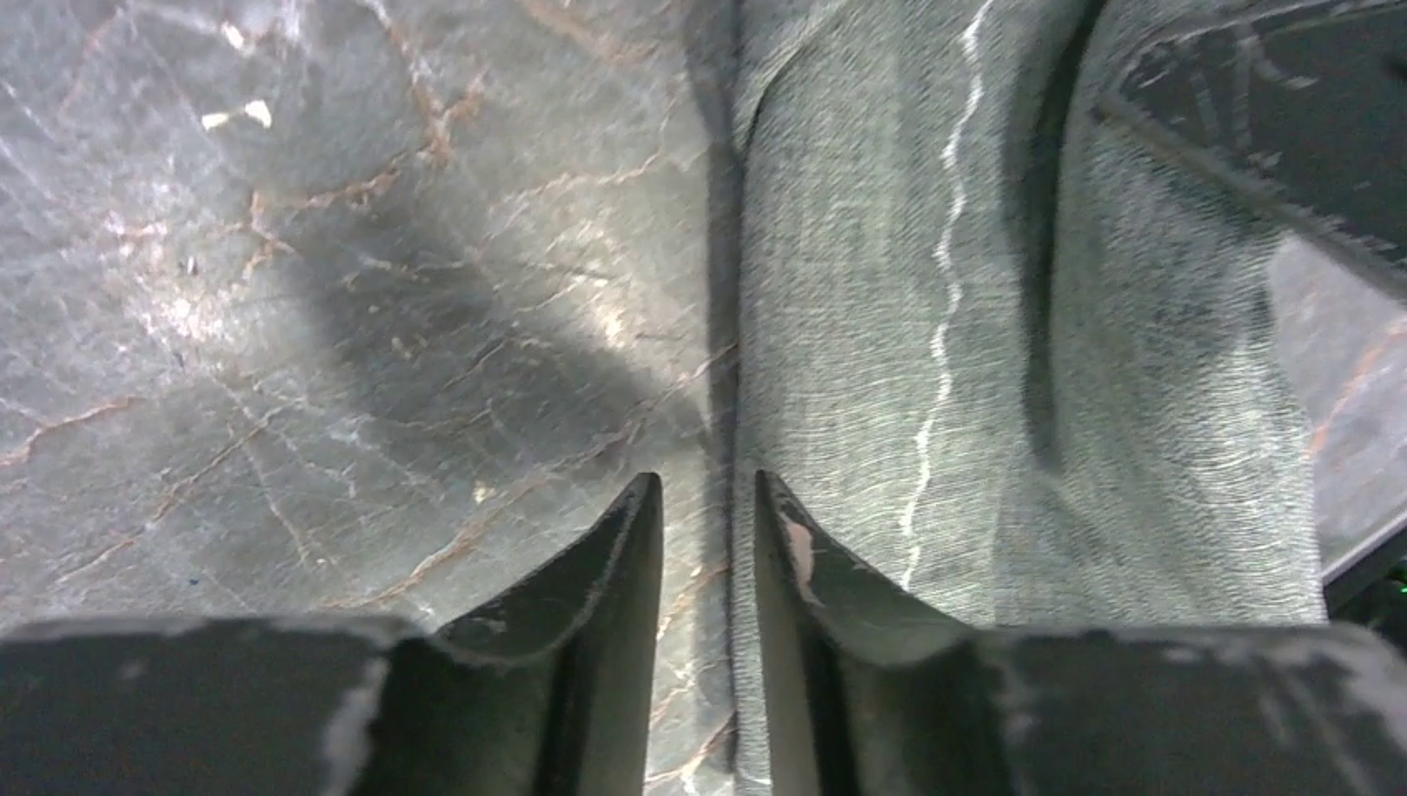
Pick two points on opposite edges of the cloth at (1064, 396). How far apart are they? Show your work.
Real span ≈ 10.7 cm
Opposite edges: (740, 396), (1293, 396)
Span in the image = 1293 − 740 = 553 px
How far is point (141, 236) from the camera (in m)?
0.105
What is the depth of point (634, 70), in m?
0.129
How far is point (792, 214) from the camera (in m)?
0.137
